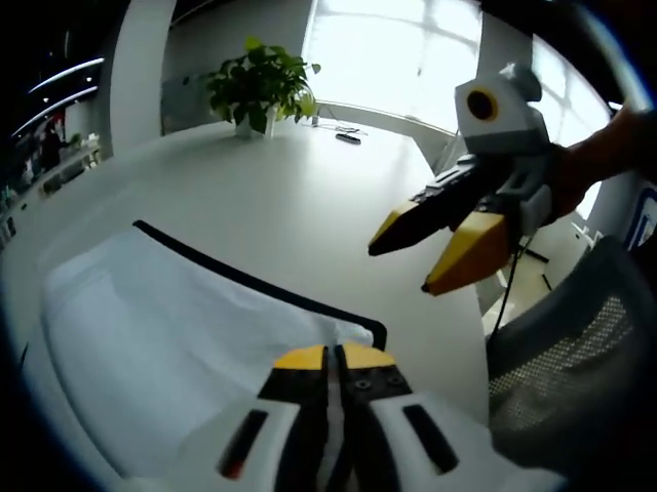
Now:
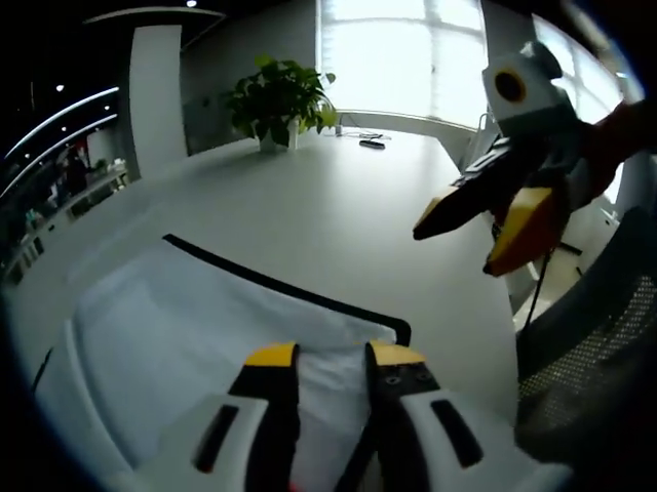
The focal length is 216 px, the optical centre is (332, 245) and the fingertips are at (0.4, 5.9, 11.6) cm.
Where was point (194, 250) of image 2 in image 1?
[164, 239]
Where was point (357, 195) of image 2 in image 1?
[329, 191]
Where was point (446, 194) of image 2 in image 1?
[404, 210]
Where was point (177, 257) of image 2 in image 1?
[146, 246]
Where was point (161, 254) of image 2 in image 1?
[131, 242]
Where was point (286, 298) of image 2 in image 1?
[256, 295]
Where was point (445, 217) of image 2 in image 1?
[402, 234]
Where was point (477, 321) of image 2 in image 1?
[446, 323]
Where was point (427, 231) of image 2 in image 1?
[383, 247]
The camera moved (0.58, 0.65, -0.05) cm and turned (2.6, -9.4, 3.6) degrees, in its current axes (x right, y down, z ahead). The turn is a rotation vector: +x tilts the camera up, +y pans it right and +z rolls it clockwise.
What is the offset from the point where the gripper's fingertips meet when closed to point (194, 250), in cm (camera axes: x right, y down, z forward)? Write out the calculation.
Same point in image 1: (164, 239)
Lens distortion: too large to triangulate
Depth by eye ≈ 21.2 cm
Right of the camera ≈ -15.8 cm
Down from the camera ≈ 0.6 cm
From the fingertips = (right, down, depth) − fingertips = (-15.8, 0.6, 21.2) − (0.4, 5.9, 11.6) = (-16.2, -5.3, 9.6) cm
Between the fingers? no
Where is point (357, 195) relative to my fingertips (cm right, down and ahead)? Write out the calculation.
Same point in image 1: (329, 191)
Lens distortion: small
Without the rotation = (329, 191) rotated by (-2.6, 9.4, -3.6) degrees = (361, 200)
Disparity in y = 200 − 195 = 5 px, too small to triangulate
Depth by eye ≈ 33.3 cm
Right of the camera ≈ 4.1 cm
Down from the camera ≈ -8.0 cm
From the fingertips = (right, down, depth) − fingertips = (4.1, -8.0, 33.3) − (0.4, 5.9, 11.6) = (3.7, -13.9, 21.7) cm
Between the fingers? no
